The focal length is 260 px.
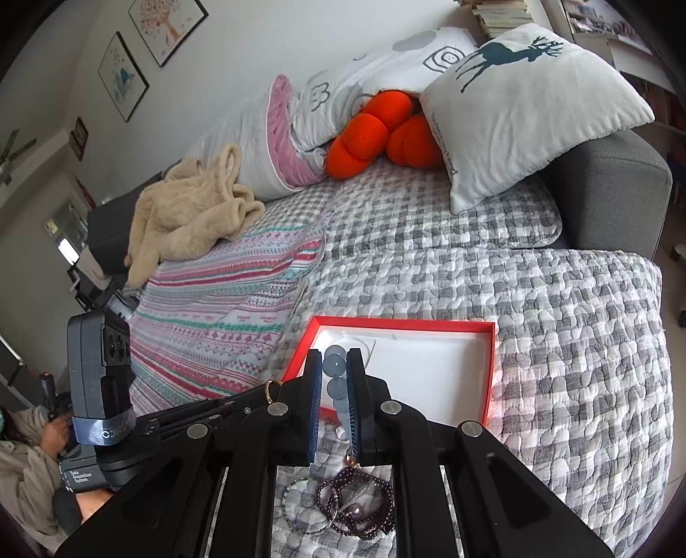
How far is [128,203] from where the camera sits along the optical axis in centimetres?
127.1

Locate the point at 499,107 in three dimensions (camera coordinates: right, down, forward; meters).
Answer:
(0.230, -0.255, 0.249)

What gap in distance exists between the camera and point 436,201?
17.67 inches

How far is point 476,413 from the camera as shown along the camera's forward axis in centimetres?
15.3

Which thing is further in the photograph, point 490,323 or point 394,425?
point 490,323

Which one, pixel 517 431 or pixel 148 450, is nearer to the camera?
pixel 148 450

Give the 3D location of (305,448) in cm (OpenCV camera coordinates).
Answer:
(-0.9, 4.6, 6.6)

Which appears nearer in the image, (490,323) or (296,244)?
(490,323)

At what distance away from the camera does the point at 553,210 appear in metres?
0.297

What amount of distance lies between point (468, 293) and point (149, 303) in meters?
1.161

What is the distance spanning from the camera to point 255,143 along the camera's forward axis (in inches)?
30.62

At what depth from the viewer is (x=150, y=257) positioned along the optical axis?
1108 mm

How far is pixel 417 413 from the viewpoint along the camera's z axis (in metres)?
0.074

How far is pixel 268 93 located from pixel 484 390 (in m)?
1.057

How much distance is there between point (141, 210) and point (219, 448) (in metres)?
1.650

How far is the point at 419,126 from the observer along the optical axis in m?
0.492
